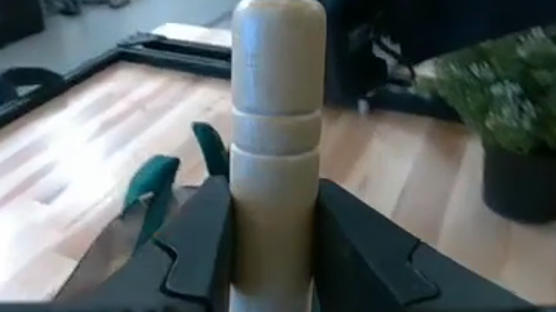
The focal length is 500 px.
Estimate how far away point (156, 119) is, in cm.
67.4
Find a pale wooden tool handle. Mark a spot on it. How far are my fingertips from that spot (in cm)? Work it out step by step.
Where the fingertips would meet: at (265, 206), depth ≈ 11.0 cm
Pale wooden tool handle: at (279, 23), depth ≈ 9.1 cm
Forward = object depth - fingertip depth = 9.1 - 11.0 = -1.9 cm
Right of the fingertips ≈ 0.1 cm
Down from the fingertips ≈ -3.6 cm
Distance = √(forward² + right² + down²) = √((-1.9)² + 0.1² + (-3.6)²) = 4.1 cm
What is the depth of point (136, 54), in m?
0.85
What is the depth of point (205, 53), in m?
0.83
